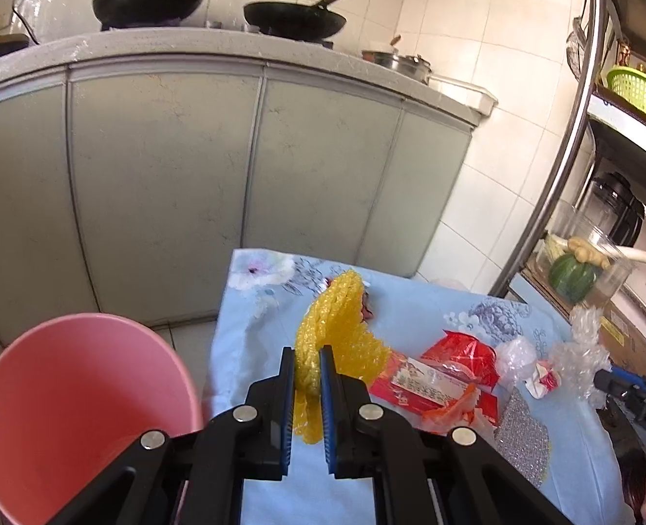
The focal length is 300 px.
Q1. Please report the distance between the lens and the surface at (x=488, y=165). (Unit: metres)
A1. 0.898 m.

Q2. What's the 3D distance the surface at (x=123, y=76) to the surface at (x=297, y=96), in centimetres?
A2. 36.6 cm.

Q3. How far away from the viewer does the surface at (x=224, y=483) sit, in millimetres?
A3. 45 mm.

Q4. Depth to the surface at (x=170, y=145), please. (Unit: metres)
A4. 0.509 m.

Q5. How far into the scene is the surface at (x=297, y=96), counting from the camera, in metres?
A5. 0.582 m.

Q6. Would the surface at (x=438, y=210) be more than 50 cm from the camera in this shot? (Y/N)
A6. Y.

